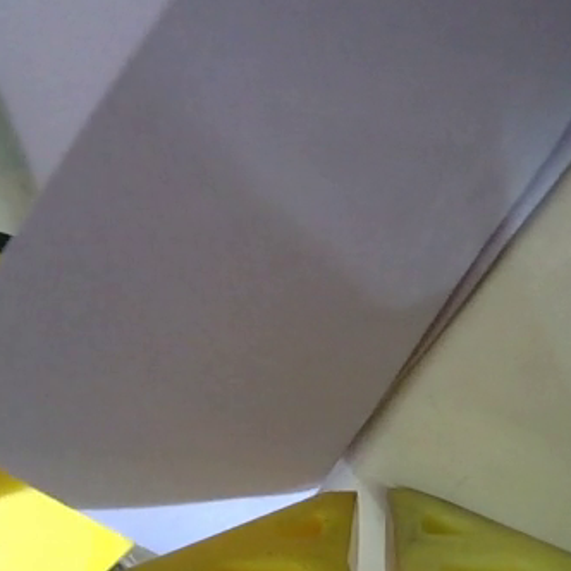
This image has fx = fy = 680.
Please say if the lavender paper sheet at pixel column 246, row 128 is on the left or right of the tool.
left

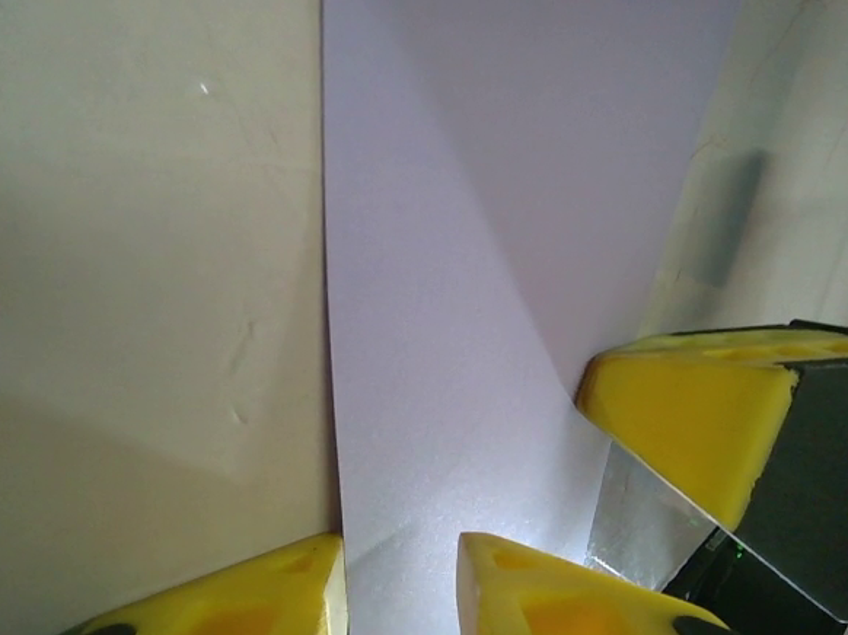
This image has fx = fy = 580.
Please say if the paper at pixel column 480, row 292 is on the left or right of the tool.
right

